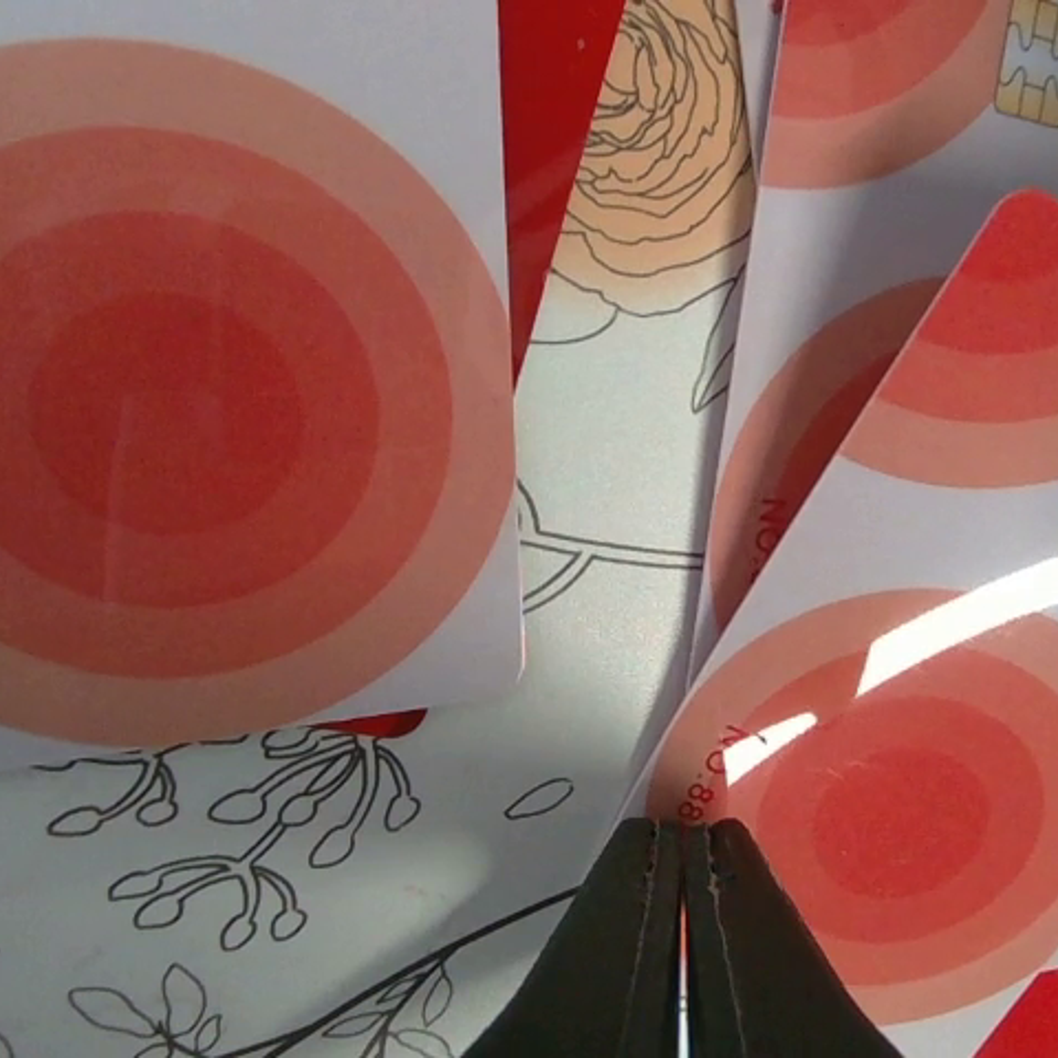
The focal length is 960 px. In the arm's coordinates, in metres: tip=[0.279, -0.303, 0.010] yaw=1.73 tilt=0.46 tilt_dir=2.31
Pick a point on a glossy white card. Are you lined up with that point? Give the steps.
Glossy white card: pixel (986, 662)
Going straight down, the gripper lands at: (671, 852)
Gap right in the image ≈ 0.032 m
Gap up in the image ≈ 0.018 m
Image right, in the arm's axes = (cos(yaw), sin(yaw)) = (cos(1.73), sin(1.73)) = (-0.159, 0.987)
Image up, in the arm's axes = (-sin(yaw), cos(yaw)) = (-0.987, -0.159)
Move = gap right × image right + gap up × image up = 0.032 × (-0.159, 0.987) + 0.018 × (-0.987, -0.159) = (-0.023, 0.029) m
New position = tip + move = (0.279, -0.303) + (-0.023, 0.029) = (0.256, -0.274) m
Distance to move = √((-0.023)² + 0.029²) = 0.037 m
Lined up (within 0.02 m)? 0.037 ≥ 0.02, so no
